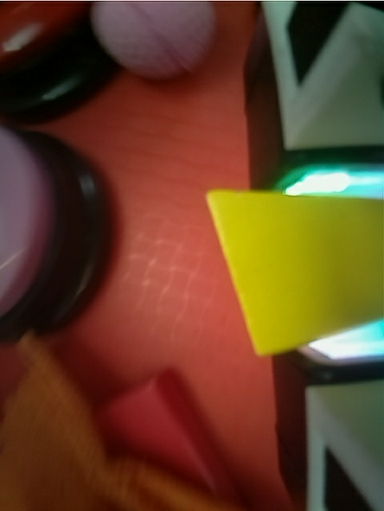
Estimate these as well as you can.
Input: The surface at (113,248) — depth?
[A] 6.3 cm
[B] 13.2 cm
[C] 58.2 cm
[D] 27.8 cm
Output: [B]
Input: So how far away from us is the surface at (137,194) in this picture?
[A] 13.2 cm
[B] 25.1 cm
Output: [A]
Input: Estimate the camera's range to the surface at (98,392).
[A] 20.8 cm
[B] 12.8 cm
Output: [B]
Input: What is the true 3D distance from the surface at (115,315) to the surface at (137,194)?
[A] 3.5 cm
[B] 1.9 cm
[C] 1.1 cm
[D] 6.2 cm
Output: [D]
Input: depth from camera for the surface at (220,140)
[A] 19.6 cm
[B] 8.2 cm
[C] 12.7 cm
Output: [C]
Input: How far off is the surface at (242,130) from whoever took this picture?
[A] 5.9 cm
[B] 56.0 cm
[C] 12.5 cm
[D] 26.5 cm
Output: [C]
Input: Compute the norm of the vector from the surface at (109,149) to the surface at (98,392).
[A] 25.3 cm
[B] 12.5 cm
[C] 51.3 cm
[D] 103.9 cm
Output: [B]
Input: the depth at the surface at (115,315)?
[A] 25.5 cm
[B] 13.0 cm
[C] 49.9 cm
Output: [B]
